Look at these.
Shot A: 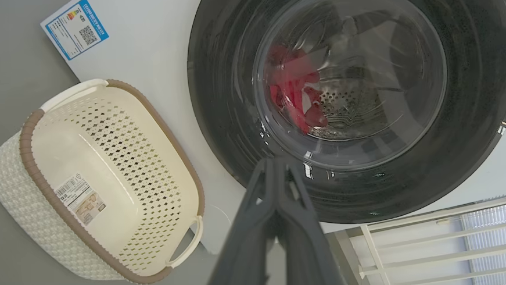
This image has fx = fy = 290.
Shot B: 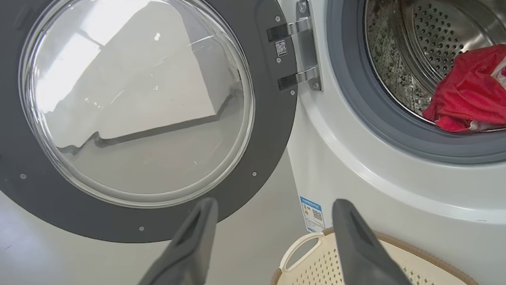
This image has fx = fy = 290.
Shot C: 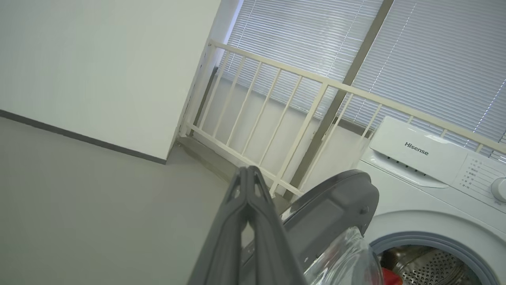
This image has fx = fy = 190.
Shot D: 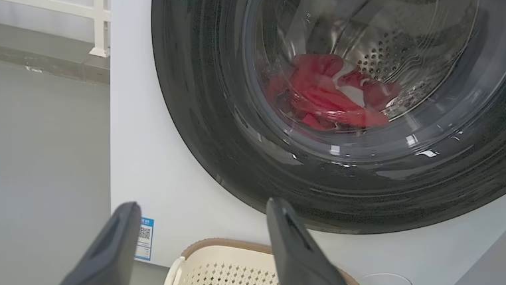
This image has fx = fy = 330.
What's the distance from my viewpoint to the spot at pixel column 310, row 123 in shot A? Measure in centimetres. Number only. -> 52.4
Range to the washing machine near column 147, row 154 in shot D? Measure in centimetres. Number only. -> 42.9
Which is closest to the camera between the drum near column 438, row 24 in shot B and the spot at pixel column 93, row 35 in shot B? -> spot at pixel column 93, row 35 in shot B
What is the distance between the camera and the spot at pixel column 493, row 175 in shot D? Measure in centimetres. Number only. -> 37.4
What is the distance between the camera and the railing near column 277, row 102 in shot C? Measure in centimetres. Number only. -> 148.4
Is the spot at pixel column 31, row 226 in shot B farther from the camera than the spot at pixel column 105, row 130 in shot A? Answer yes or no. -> yes
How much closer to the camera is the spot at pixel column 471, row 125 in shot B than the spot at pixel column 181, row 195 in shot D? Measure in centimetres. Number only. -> 9.0
